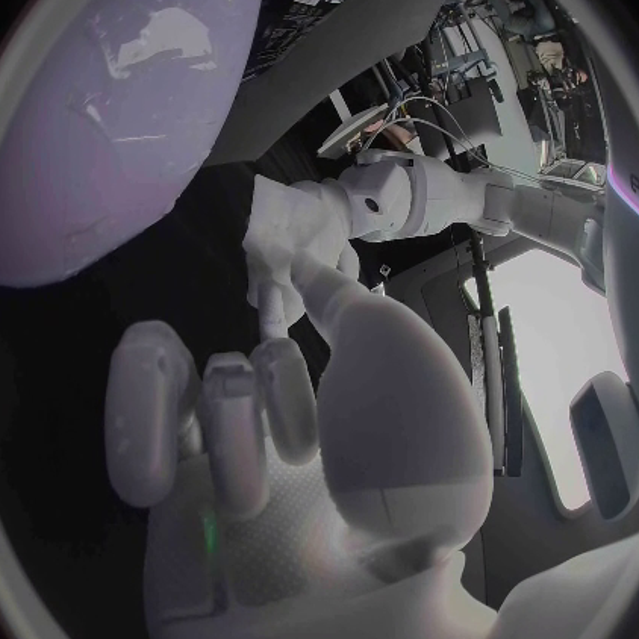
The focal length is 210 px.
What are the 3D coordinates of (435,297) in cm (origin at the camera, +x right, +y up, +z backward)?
(141.9, 22.9, -226.3)

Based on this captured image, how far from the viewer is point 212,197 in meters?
0.787

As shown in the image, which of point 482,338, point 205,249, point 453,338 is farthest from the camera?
point 453,338

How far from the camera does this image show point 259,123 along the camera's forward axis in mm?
379

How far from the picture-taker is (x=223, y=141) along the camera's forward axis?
1.100 ft

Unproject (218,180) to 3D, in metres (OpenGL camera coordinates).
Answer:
(-0.485, 0.544, -0.839)

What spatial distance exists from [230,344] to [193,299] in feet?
0.632

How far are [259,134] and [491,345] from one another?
75.6cm

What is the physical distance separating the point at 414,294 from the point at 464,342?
3.292 feet

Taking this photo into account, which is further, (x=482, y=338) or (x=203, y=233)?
(x=203, y=233)

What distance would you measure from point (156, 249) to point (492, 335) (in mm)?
1026

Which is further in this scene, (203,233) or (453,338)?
(453,338)

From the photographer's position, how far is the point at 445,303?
82.61 inches

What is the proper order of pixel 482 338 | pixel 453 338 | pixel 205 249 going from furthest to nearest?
1. pixel 453 338
2. pixel 205 249
3. pixel 482 338

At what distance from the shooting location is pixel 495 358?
1.398ft

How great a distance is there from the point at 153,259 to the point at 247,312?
0.412 meters

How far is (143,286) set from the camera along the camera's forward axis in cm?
45.5

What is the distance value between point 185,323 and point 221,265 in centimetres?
27.2

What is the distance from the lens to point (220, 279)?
0.741 metres

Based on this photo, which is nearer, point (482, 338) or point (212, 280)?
point (482, 338)

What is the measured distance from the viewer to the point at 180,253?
23.60 inches

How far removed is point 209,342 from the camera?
63.2 cm

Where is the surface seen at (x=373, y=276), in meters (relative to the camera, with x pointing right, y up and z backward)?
(0.854, 0.554, -3.154)
